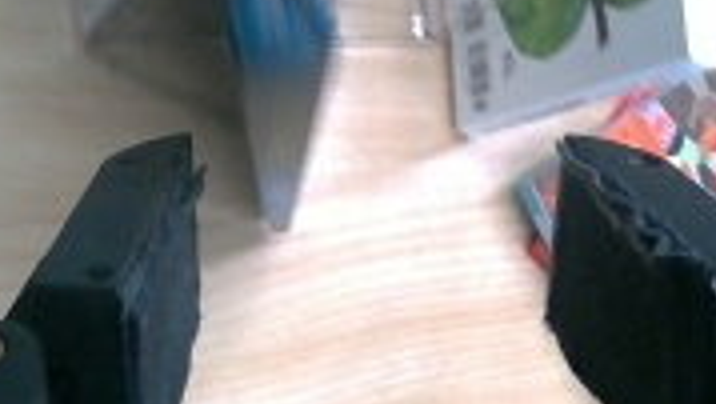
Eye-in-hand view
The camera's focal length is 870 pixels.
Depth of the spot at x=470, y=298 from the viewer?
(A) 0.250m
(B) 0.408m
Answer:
B
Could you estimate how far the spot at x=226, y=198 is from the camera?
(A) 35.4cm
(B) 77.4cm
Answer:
A
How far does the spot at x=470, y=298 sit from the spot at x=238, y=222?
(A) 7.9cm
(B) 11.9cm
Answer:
B
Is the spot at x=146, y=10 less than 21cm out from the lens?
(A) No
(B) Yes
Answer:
A
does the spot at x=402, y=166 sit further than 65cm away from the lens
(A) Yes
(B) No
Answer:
B
